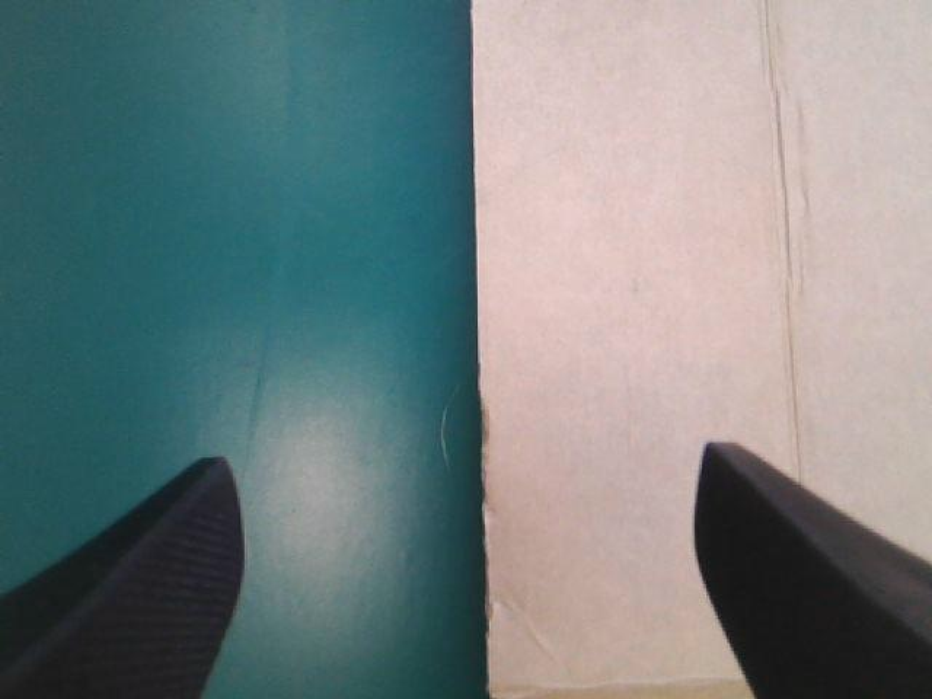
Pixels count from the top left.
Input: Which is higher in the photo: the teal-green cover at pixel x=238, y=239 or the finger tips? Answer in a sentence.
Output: The teal-green cover at pixel x=238, y=239 is higher in the photo.
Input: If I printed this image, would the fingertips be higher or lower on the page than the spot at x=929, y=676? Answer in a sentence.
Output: The fingertips are higher in the image.
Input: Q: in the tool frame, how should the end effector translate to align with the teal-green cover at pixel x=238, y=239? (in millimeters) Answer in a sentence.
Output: Shift it 82 millimetres left and 3 millimetres up.
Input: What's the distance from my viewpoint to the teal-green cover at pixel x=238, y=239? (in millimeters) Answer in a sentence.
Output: The camera is 265 millimetres from the teal-green cover at pixel x=238, y=239.
